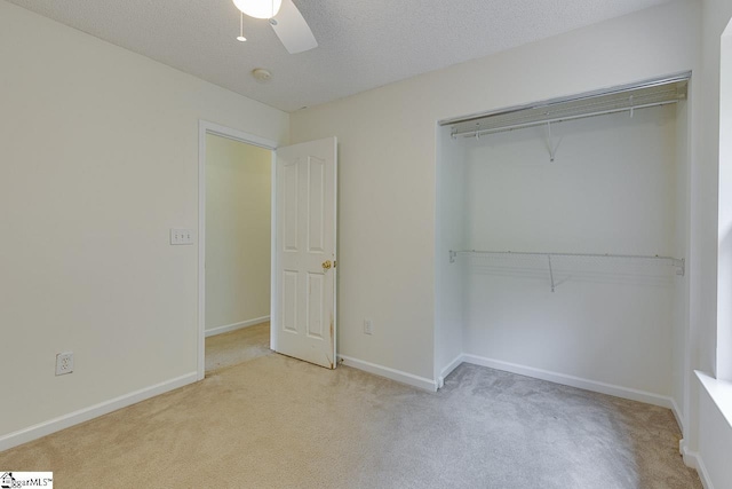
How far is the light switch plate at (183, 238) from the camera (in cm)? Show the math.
Edge pixels: (169, 237), (194, 237)
Actual size ≈ 19.9 cm
Apparent size = 194 - 169 = 25 px
Focal length ≈ 330 px
Distance = focal length · actual size / apparent size = 330 · 19.9 / 25 = 262.7 cm
